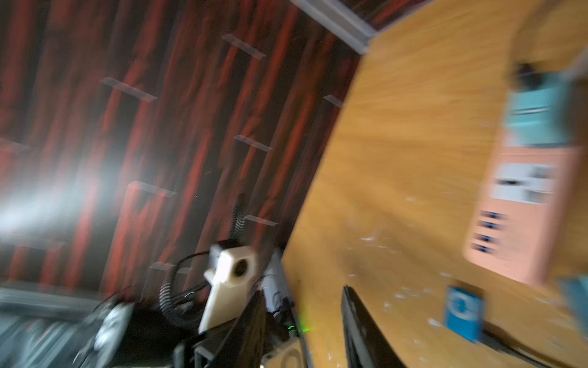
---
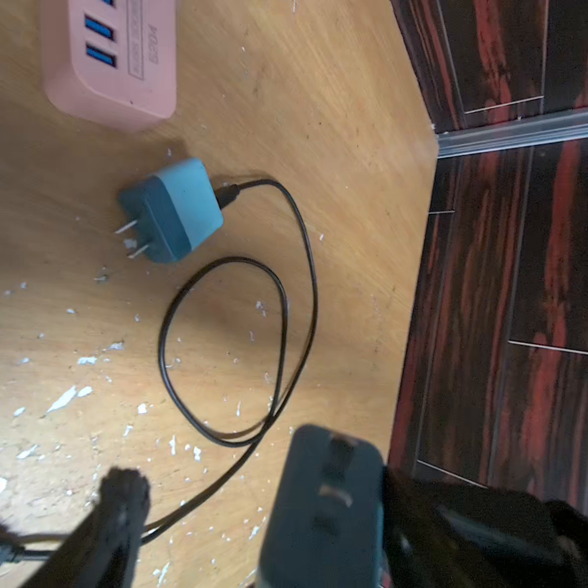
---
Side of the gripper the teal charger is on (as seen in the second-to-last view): right
